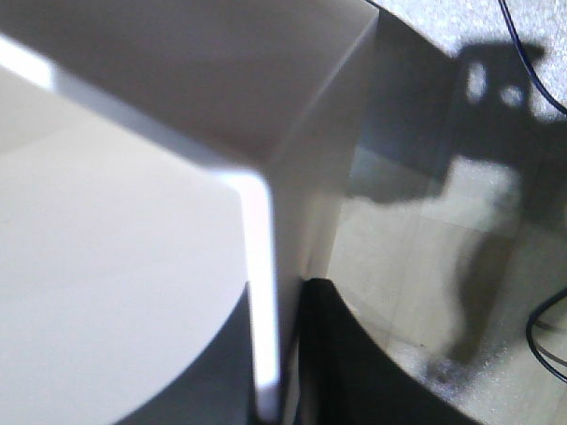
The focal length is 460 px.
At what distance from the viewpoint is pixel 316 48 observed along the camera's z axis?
0.139 meters

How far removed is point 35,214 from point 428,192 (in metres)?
0.465

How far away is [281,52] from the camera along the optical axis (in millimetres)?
121

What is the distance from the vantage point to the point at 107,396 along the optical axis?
0.201 metres

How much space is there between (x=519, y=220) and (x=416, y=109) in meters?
0.188

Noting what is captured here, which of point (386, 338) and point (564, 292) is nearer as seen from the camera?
point (564, 292)

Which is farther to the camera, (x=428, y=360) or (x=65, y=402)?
(x=428, y=360)

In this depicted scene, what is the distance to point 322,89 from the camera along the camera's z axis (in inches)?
4.32

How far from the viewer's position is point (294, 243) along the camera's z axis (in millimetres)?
97

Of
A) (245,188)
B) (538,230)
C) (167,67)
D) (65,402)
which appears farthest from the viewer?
(538,230)

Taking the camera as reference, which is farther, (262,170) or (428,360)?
(428,360)

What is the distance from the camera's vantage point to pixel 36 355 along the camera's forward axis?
0.698 feet

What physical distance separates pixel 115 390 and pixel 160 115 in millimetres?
170

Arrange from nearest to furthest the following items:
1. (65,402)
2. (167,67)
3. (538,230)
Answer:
(167,67), (65,402), (538,230)

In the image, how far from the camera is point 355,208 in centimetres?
63.8

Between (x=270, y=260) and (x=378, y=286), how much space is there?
24.53 inches

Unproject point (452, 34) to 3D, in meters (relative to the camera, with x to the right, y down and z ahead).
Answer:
(0.193, -0.203, 0.524)

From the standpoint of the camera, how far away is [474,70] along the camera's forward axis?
0.534 metres

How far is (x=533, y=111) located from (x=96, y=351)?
0.521m

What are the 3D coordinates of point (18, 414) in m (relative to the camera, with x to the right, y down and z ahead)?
(-0.108, 0.082, 0.192)

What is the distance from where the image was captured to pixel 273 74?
10.7 centimetres

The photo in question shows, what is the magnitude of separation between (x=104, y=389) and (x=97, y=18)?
0.543 ft

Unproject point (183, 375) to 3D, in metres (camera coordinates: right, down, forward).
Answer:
(-0.016, 0.026, 0.076)
